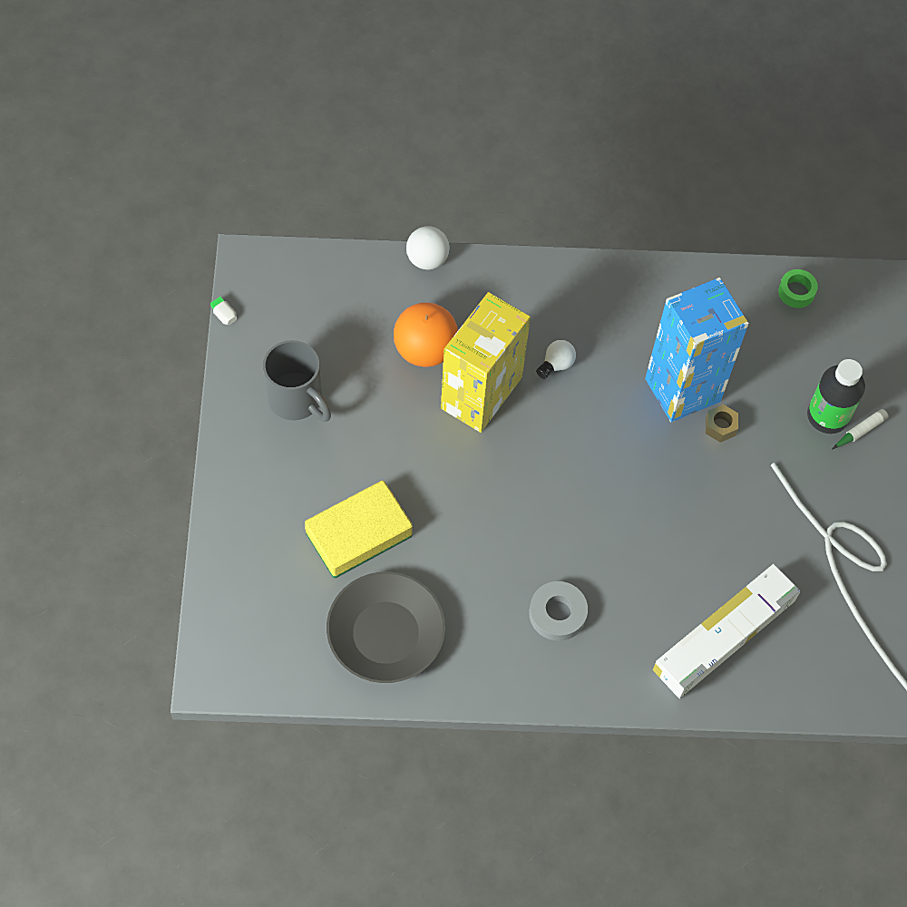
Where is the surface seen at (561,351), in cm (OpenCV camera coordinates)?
(13.8, -13.0, 224.3)

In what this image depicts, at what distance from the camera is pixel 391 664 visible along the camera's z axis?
2083 millimetres

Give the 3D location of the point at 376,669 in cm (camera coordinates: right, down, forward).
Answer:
(-9.0, 25.5, 207.4)

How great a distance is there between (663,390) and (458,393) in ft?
0.864

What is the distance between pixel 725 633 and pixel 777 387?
36.7 centimetres

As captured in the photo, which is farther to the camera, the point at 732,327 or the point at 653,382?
the point at 653,382

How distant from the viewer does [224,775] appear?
2986 millimetres

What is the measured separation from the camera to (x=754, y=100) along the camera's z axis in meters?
3.658

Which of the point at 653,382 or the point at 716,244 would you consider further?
the point at 716,244

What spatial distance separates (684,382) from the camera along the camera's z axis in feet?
7.052

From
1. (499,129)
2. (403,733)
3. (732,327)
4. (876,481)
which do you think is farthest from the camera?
(499,129)

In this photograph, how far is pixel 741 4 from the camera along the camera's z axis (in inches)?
148.43

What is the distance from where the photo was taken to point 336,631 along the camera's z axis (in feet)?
6.843

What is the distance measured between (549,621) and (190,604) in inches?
16.92

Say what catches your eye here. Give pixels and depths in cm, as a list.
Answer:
- plug [223,311]: 227.7 cm
- box [484,361]: 209.8 cm

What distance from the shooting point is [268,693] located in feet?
6.784

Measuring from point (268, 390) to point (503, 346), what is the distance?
0.307 m

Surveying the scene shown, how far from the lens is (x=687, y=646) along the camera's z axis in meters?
2.073
